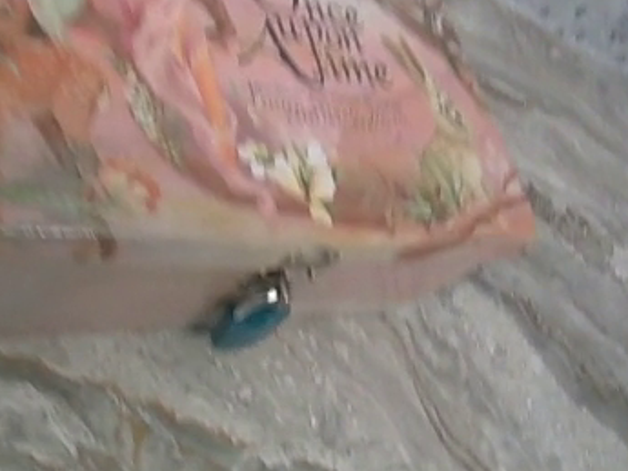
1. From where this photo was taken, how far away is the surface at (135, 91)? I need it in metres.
0.206
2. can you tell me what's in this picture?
a blurry shot of a pink, box-like or book-like item with flowery artwork and fancy lettering, with a small blue lock-like piece on its side, lying on a grey marbled surface.
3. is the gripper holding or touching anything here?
no, no gripper in view
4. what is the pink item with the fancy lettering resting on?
a grey marbled surface
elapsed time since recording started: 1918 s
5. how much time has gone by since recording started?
1918 s
